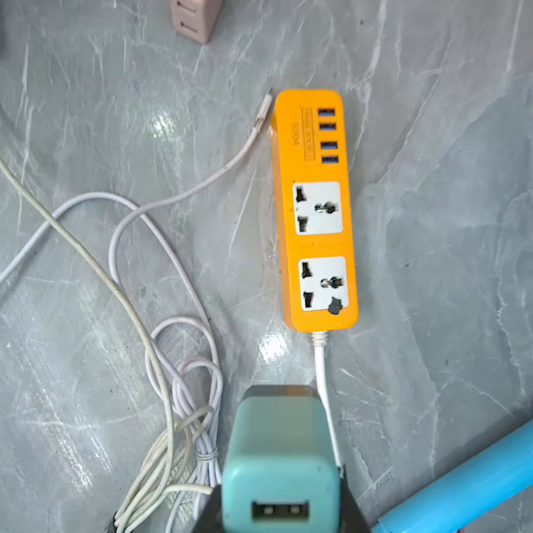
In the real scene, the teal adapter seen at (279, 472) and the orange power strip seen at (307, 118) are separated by 0.230m, point to point.
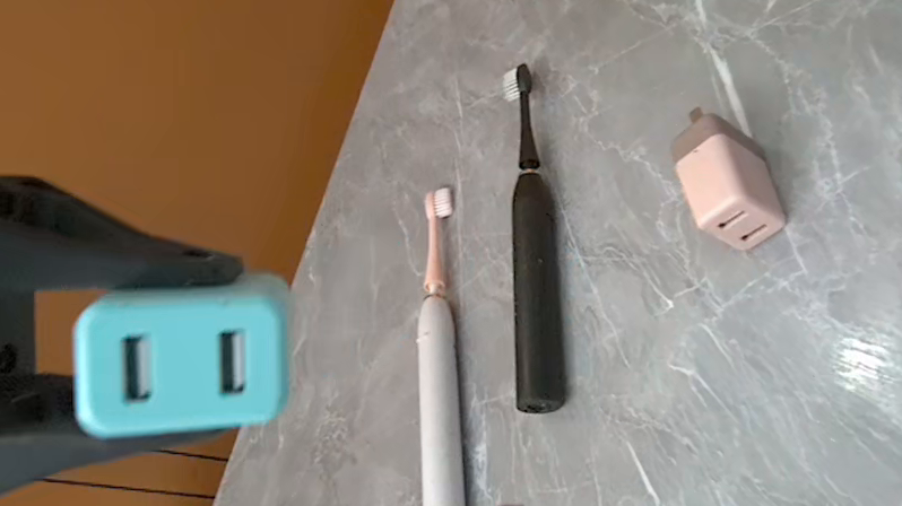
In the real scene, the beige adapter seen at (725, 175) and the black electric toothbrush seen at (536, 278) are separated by 0.140m, point to point.
